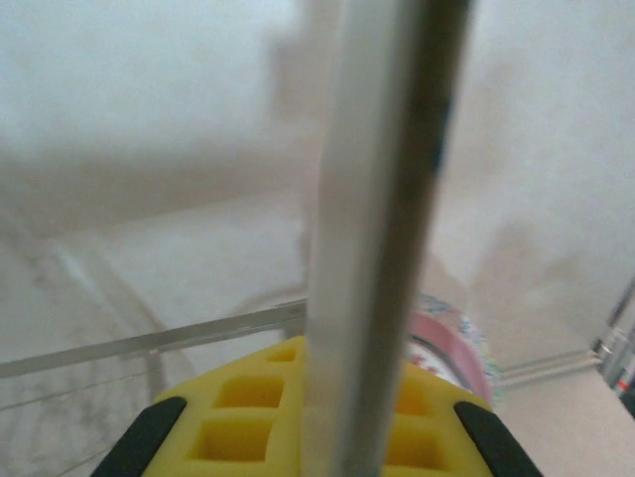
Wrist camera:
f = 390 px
Not the pixel distance, the real one: how far is the spot at column 167, row 213 from the spot at column 451, row 354, in cm? Tell me briefly. -> I get 39.4 cm.
Could you figure out which of the spot at column 123, row 200 and the spot at column 571, row 406 is farther away? Tell me briefly. -> The spot at column 571, row 406, I'd say.
Is the spot at column 538, row 445 more than 50 cm from where the picture was taken? -> Yep
So how far is the spot at column 123, row 200 from the spot at column 500, row 319, in cm? Tell me briefly. -> ~70.6 cm
